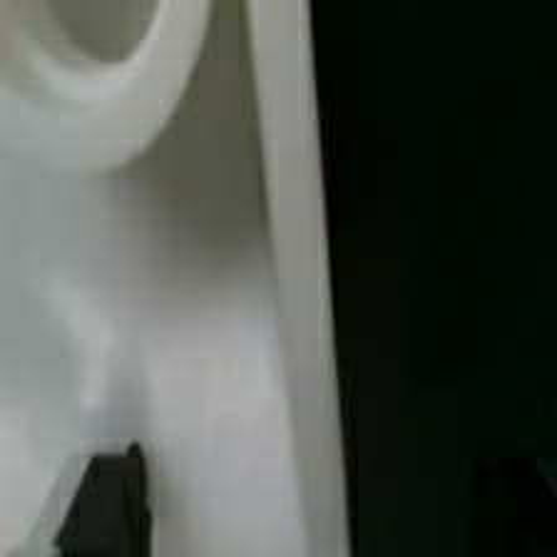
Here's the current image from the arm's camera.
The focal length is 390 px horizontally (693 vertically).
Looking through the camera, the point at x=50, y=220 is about 77 mm away.
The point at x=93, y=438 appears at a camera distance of 87 mm.
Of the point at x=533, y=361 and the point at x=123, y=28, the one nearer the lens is the point at x=123, y=28.
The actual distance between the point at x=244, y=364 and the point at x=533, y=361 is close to 72 mm.
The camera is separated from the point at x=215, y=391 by 89 mm.
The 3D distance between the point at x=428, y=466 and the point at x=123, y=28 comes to 89 mm.
